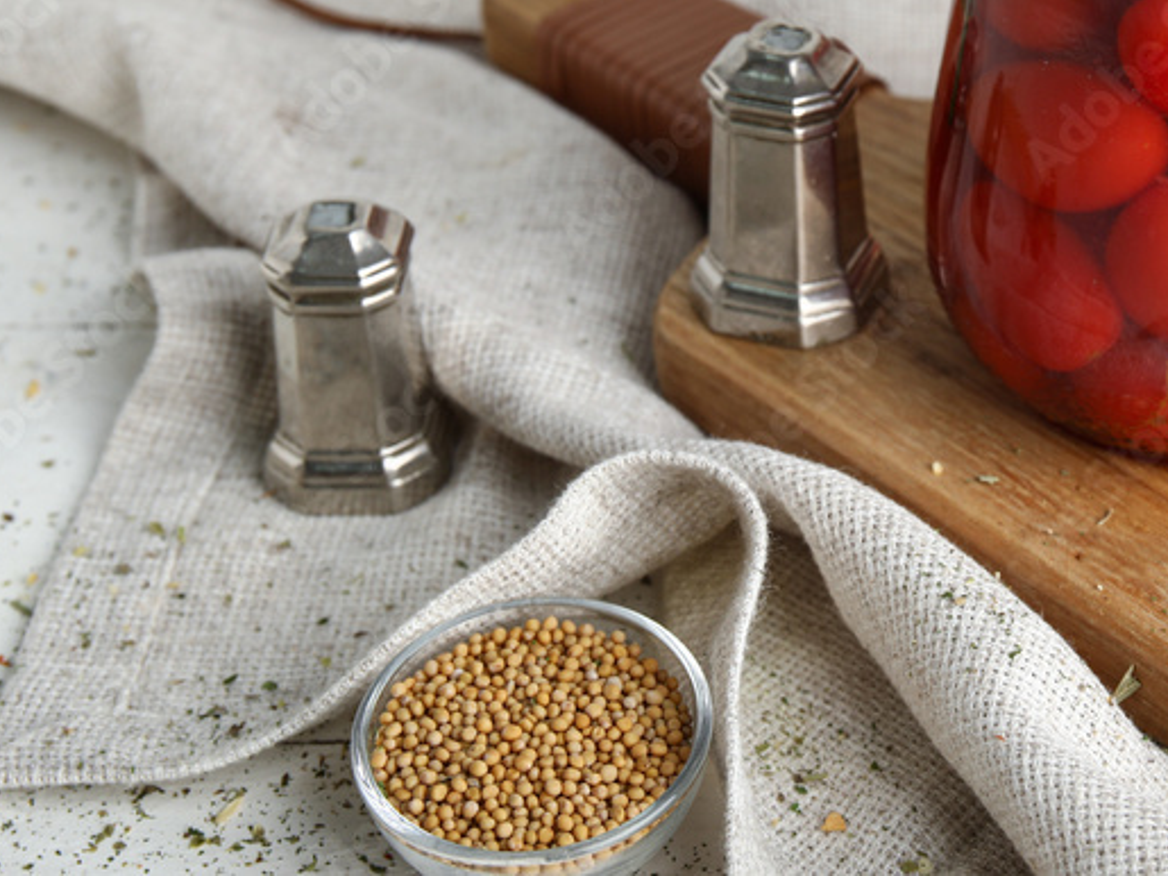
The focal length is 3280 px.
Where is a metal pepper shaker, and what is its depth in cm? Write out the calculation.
Location: (785, 191)
Endpoints: (781, 21), (790, 343)
Apparent size = √((790 - 781)² + (343 - 21)²) = 322 px
True size ≈ 5.7 cm
Distance from the camera = focal length · true size / apparent size = 3280 · 5.7 / 322 = 58.1 cm
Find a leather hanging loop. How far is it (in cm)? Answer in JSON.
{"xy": [418, 32], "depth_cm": 74.0}
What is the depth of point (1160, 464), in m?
0.56
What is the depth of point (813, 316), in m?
0.59
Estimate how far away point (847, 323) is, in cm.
59.3
